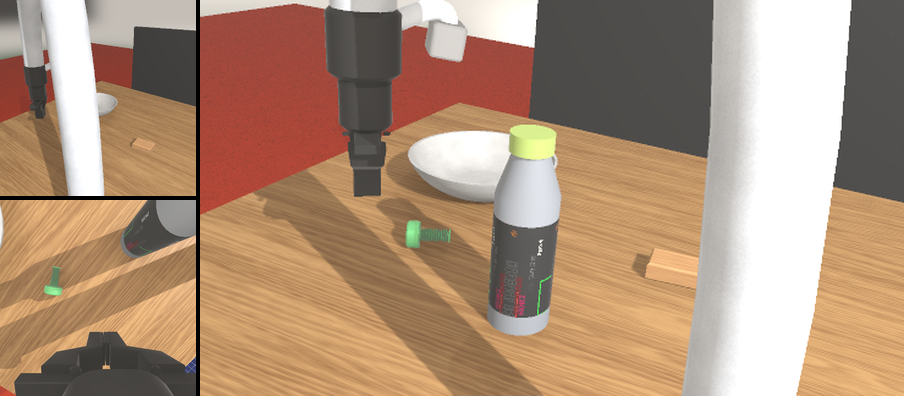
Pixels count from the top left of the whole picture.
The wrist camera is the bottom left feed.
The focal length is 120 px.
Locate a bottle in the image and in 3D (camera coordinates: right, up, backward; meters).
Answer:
[168, 224], at (0.046, 0.048, -0.081)

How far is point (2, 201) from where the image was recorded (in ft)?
0.469

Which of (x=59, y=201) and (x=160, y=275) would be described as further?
(x=160, y=275)

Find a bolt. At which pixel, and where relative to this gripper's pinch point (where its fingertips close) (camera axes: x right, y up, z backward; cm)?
(54,283), offset (-6.2, 5.6, -5.1)

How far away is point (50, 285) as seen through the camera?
153 mm

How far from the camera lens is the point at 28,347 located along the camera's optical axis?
0.177 m

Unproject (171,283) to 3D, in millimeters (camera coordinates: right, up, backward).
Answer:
(106, 22, -182)

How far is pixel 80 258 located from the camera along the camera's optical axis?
0.164 meters

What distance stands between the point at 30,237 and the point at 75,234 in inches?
2.42

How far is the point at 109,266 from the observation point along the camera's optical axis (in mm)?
170

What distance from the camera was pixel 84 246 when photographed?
0.531ft

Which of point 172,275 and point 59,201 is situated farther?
point 172,275

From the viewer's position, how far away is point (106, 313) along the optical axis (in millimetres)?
180

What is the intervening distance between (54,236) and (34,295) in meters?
0.086

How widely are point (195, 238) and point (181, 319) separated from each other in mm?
117

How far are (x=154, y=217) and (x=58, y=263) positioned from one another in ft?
0.400

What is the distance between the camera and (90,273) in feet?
0.553

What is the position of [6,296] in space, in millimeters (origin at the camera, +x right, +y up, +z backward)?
(-134, 1, -162)
